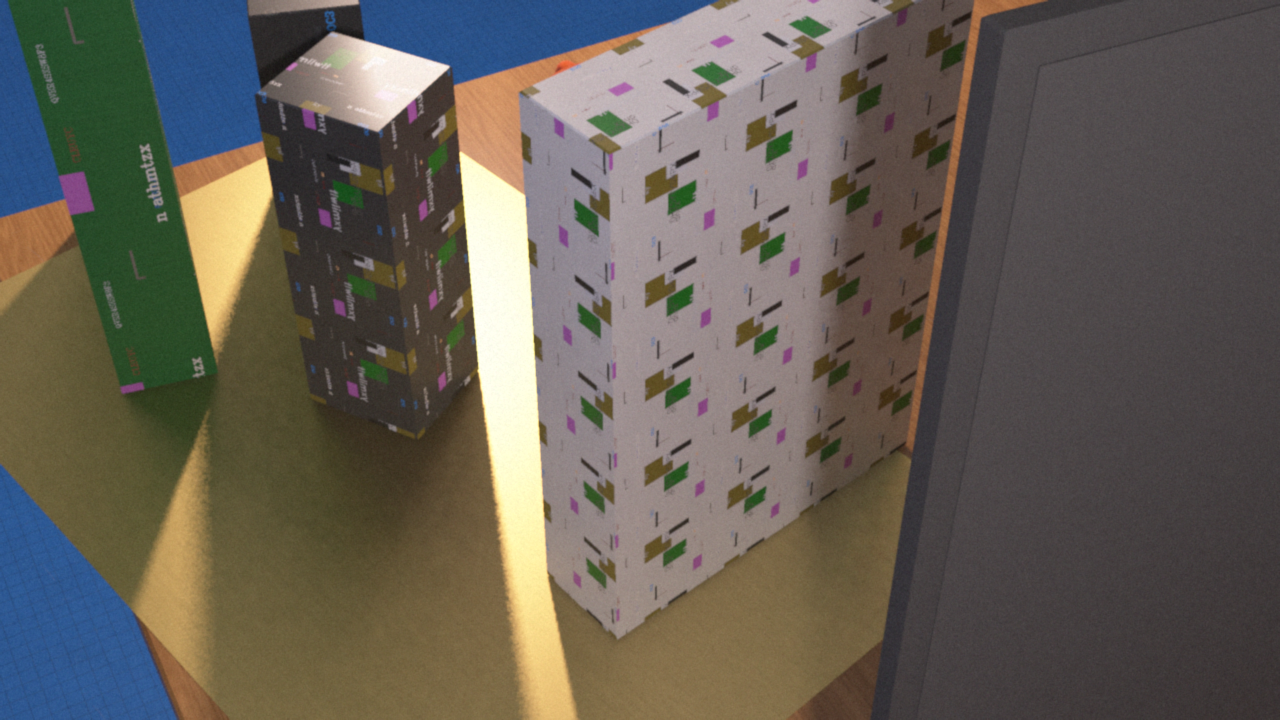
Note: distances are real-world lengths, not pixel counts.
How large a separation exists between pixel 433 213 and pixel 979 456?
1.674 feet

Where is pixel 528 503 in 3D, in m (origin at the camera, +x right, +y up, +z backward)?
(-0.059, -0.076, -0.883)

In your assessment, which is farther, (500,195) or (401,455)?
(500,195)

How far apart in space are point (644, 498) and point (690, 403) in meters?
0.051

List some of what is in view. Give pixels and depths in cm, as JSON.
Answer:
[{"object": "box", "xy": [729, 277], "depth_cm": 71.4}]

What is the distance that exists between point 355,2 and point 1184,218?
592 millimetres

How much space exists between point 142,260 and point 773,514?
363 mm

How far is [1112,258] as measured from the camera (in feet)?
1.176

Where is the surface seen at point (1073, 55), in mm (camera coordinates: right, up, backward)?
(82, 58, -315)

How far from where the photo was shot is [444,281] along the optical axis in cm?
88.5

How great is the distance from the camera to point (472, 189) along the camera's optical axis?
3.571 ft

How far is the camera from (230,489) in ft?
2.920

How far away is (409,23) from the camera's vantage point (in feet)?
8.492

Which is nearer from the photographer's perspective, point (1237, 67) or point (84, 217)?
point (1237, 67)

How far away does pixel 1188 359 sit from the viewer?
0.395 metres

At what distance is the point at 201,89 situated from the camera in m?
2.452

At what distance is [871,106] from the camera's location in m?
0.717

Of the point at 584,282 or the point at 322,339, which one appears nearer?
the point at 584,282
